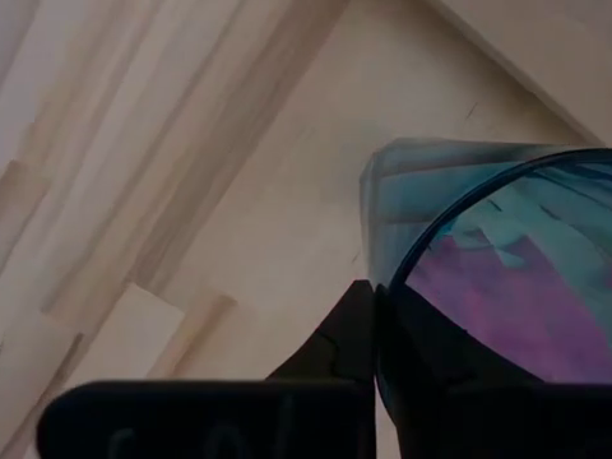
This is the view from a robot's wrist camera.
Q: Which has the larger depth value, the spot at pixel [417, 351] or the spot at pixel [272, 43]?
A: The spot at pixel [272, 43]
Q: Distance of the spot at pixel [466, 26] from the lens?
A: 20.5 centimetres
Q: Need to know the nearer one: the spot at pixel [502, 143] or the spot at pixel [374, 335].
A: The spot at pixel [374, 335]
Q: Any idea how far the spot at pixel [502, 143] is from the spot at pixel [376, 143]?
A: 8.0 centimetres
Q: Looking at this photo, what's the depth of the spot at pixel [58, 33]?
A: 25.3 centimetres
